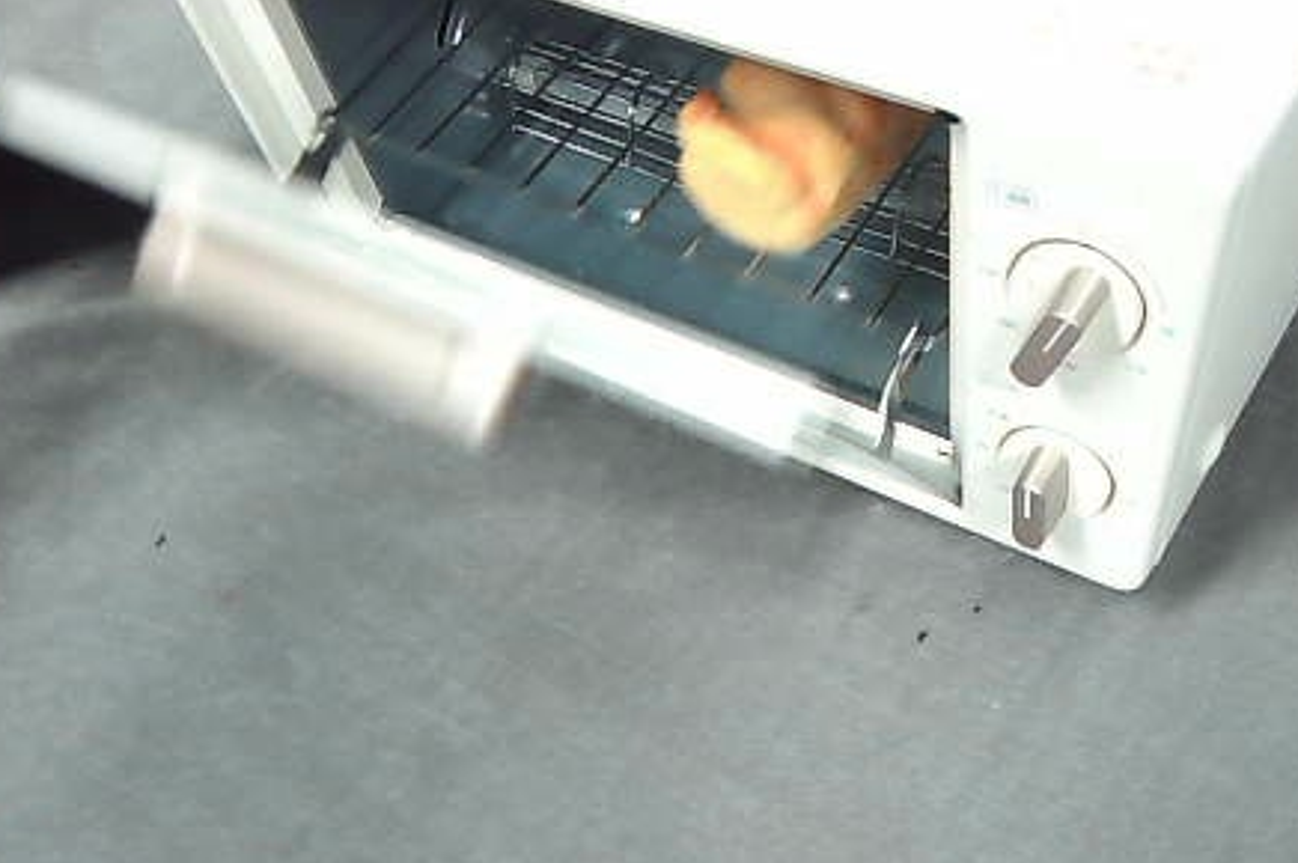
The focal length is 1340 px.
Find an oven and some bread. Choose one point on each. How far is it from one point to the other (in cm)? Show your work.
Oven: at (1022, 346), depth ≈ 33.6 cm
Bread: at (784, 150), depth ≈ 38.3 cm
Difference in the image plane ≈ 8.7 cm
Depth difference = 38.3 - 33.6 = 4.7 cm
Distance = sqrt(difference in the image plane^2 + depth difference^2) = sqrt(8.7^2 + 4.7^2) = 9.9 cm
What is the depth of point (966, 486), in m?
0.439
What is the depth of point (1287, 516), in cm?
47.7
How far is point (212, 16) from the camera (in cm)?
46.9
